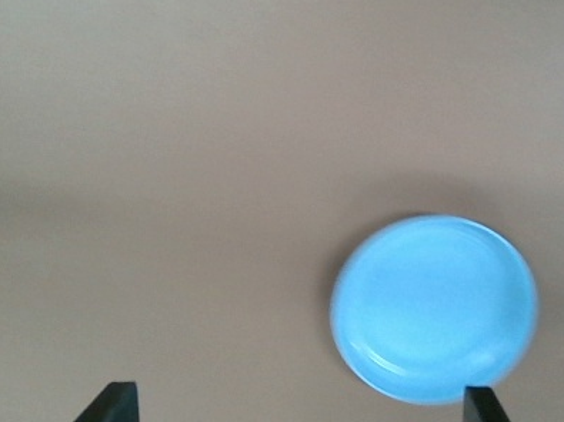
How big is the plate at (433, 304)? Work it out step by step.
Real span: about 20.5 cm
Edges: (331, 310), (536, 310)
Span in the image = 536 - 331 = 205 px
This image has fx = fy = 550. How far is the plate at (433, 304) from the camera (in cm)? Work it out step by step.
Distance from the camera = focal length * real span / span in the image = 550 * 20.5 / 205 = 55.0 cm
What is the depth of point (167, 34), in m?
0.496
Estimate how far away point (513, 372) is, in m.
0.584
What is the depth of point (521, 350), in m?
0.558
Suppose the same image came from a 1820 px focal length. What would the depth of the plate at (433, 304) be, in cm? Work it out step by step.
Distance from the camera = focal length * real span / span in the image = 1820 * 20.5 / 205 = 182.0 cm
